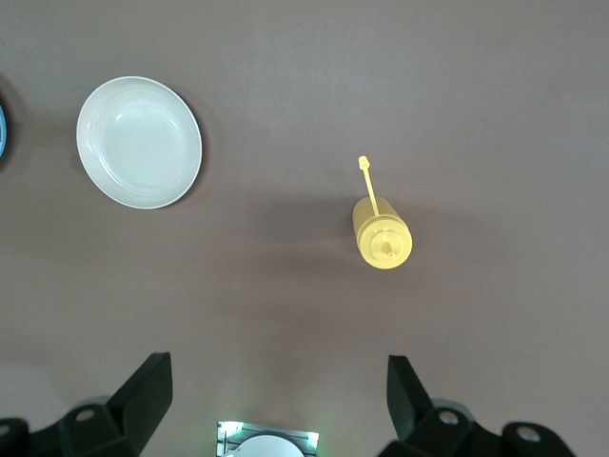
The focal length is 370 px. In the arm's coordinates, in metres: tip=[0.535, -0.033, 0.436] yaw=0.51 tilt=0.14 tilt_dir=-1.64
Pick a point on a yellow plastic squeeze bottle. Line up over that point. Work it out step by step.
Yellow plastic squeeze bottle: at (383, 237)
Going straight down, the gripper lands at: (317, 204)
Offset right in the picture ≈ 0.082 m
Offset up in the picture ≈ -0.011 m
Picture right, in the arm's axes = (cos(yaw), sin(yaw)) = (cos(0.51), sin(0.51)) = (0.873, 0.488)
Picture up, in the arm's axes = (-sin(yaw), cos(yaw)) = (-0.488, 0.873)
Move = offset right * picture right + offset up * picture up = 0.082 * (0.873, 0.488) + (-0.011) * (-0.488, 0.873) = (0.077, 0.030) m
Target = tip + move = (0.535, -0.033) + (0.077, 0.030) = (0.612, -0.003) m
Distance to move = sqrt(0.077^2 + 0.030^2) = 0.083 m
Lined up already (within 0.02 m)? 0.083 >= 0.02, so no
